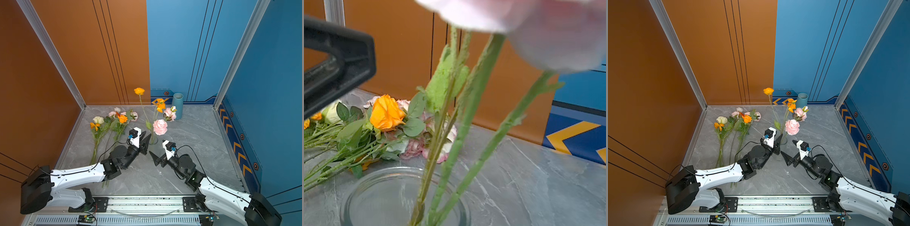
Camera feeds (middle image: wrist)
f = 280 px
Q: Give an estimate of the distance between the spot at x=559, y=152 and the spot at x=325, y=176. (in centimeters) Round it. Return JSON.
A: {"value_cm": 47}
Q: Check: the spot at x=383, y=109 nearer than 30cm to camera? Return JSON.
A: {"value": false}
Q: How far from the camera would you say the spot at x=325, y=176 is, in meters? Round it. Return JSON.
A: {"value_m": 0.42}
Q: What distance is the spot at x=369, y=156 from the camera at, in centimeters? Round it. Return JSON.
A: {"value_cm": 47}
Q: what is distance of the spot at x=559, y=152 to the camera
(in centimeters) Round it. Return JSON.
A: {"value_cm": 65}
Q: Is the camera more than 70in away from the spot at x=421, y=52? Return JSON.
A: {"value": false}
